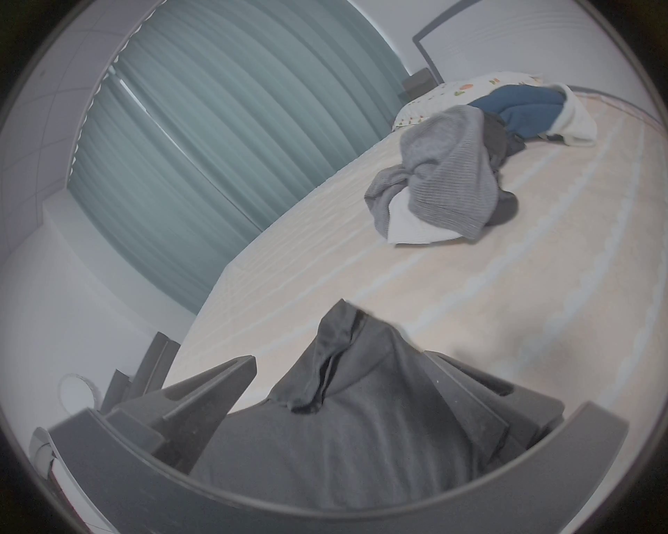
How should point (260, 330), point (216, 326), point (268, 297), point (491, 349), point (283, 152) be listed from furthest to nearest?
1. point (283, 152)
2. point (216, 326)
3. point (268, 297)
4. point (260, 330)
5. point (491, 349)

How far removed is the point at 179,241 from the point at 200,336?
1.46 m

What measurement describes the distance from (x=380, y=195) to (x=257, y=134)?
4.361 ft

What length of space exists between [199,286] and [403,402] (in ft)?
7.99

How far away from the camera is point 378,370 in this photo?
0.15 metres

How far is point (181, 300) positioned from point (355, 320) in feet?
8.96

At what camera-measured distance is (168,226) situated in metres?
1.38

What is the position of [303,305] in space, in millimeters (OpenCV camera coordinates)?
(-50, 64, 302)

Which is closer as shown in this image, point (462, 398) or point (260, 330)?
point (462, 398)

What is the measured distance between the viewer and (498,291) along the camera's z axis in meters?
0.13

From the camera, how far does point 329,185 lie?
2.681ft

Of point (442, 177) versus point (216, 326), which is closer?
point (442, 177)

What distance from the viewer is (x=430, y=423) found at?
9.2 centimetres

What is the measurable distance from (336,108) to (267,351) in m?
1.50

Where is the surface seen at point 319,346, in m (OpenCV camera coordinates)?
(-0.016, 0.091, 0.198)

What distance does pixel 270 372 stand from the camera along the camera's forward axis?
9.39 inches

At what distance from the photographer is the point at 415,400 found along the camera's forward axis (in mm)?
110

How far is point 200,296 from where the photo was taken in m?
1.97

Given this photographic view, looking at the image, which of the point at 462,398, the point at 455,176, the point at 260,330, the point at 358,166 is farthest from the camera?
the point at 358,166

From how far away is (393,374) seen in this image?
0.449 feet

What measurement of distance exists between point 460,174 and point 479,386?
0.18 meters

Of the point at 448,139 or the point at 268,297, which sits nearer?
the point at 448,139

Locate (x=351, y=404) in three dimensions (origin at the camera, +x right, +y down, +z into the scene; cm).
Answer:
(1.6, 12.3, 13.8)
